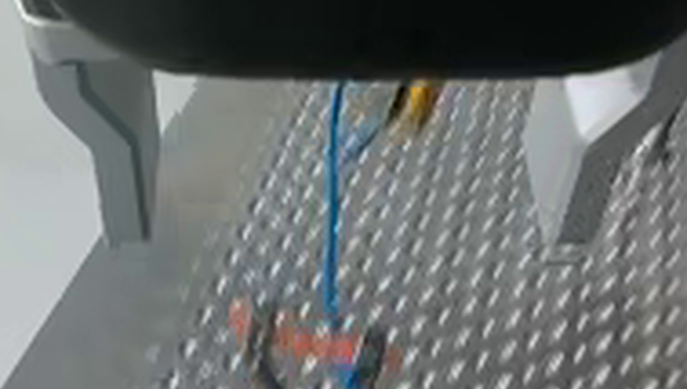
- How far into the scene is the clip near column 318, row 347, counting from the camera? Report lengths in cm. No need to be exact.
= 26
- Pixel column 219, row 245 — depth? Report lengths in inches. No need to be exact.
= 21
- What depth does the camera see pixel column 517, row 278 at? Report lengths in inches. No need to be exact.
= 21
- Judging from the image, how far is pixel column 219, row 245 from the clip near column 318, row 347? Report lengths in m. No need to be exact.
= 0.27
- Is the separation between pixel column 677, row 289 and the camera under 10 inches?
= no
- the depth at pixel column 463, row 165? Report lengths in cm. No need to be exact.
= 60
